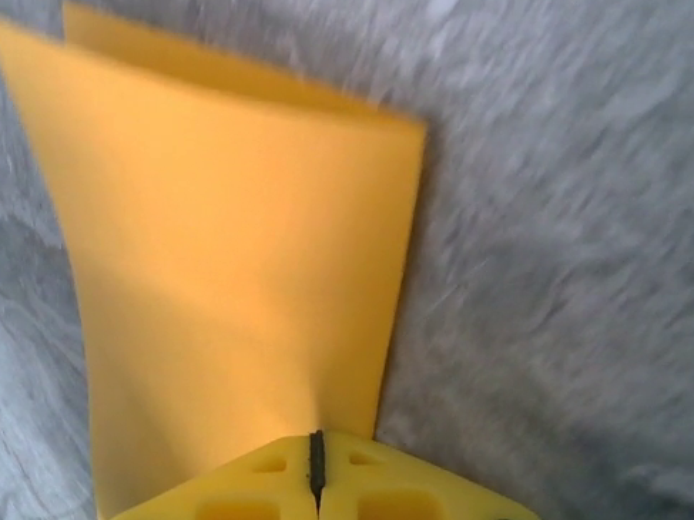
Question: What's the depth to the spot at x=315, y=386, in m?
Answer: 0.094 m

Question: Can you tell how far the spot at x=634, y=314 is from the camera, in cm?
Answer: 5.8 cm

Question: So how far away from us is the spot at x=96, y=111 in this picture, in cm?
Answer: 10.6 cm

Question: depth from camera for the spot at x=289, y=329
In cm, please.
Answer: 9.3 cm

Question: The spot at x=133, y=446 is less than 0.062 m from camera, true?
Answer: Nope

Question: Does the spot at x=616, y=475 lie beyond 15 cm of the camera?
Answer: Nope

